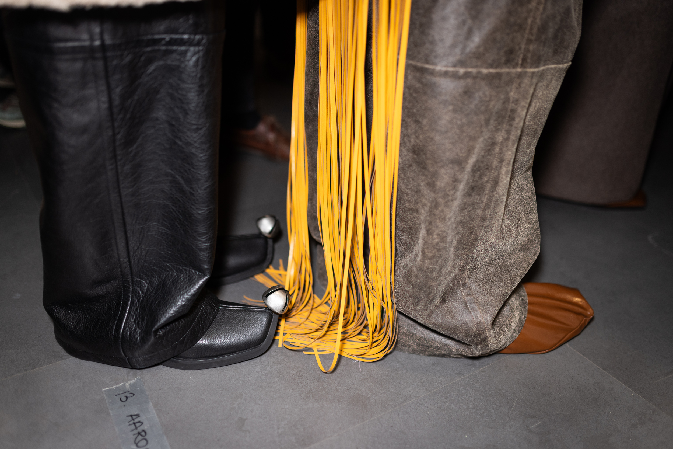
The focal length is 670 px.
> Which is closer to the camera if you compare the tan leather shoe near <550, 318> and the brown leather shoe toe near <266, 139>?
The tan leather shoe.
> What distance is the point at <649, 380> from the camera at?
68.1 centimetres.
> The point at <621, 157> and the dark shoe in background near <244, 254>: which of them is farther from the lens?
The point at <621, 157>.
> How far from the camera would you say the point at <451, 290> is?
63.8 centimetres.
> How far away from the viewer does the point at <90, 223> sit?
57.7 centimetres.
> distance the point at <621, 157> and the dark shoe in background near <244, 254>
55.0 centimetres.
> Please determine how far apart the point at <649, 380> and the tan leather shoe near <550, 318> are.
11.2 centimetres.
